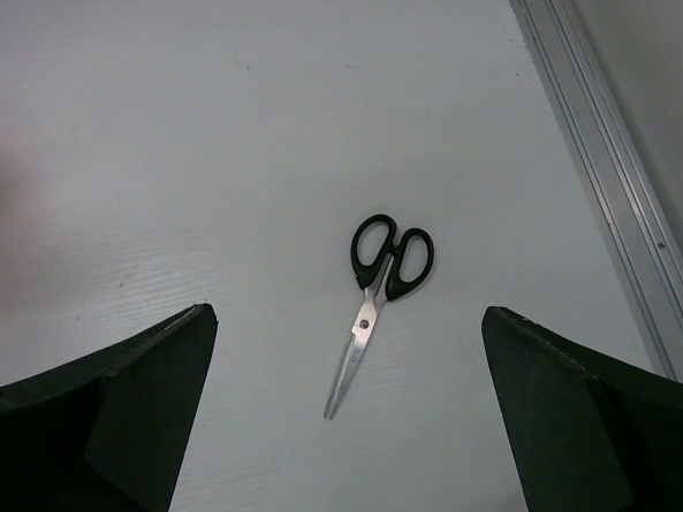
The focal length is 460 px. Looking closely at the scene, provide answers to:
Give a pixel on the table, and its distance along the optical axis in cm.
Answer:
(154, 128), 37.1 cm

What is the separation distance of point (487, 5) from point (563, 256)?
0.853 ft

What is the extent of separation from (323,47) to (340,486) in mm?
360

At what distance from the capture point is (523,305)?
35.4 cm

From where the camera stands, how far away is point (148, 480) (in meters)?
0.103

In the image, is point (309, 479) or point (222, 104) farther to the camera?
point (222, 104)

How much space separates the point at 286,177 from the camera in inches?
14.50

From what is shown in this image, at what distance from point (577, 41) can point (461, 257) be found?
28.2cm

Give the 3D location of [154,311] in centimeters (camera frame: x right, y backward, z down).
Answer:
(-13.5, -32.9, 4.0)

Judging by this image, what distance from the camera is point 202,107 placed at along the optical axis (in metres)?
0.381

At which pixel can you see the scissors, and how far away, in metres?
(380, 281), 0.346 metres

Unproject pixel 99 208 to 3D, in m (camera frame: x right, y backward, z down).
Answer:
(-0.186, -0.348, -0.036)

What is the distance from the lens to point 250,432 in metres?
0.311

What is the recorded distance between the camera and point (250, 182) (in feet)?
1.197

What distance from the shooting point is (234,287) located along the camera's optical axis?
33.9 centimetres

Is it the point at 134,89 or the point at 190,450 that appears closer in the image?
the point at 190,450

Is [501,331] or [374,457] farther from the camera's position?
[374,457]

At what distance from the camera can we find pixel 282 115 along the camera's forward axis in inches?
15.13

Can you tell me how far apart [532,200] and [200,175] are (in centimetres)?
27.5
